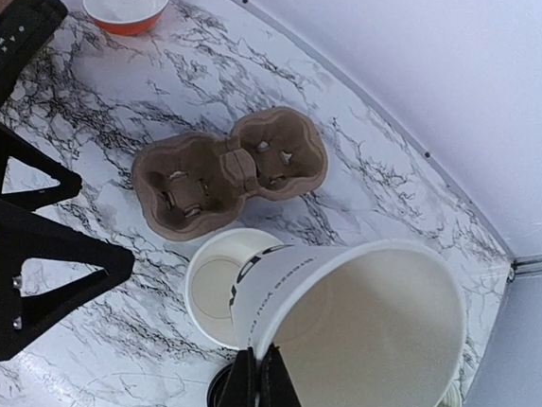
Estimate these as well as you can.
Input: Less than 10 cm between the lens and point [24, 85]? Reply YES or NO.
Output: NO.
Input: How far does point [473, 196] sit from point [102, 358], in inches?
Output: Around 25 in, point to point.
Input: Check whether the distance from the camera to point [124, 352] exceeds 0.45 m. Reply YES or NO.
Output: NO.
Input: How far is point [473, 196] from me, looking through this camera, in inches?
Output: About 21 in from the camera.
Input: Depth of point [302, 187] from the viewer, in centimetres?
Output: Approximately 35 cm.
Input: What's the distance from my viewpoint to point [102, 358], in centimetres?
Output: I'd say 28 cm.
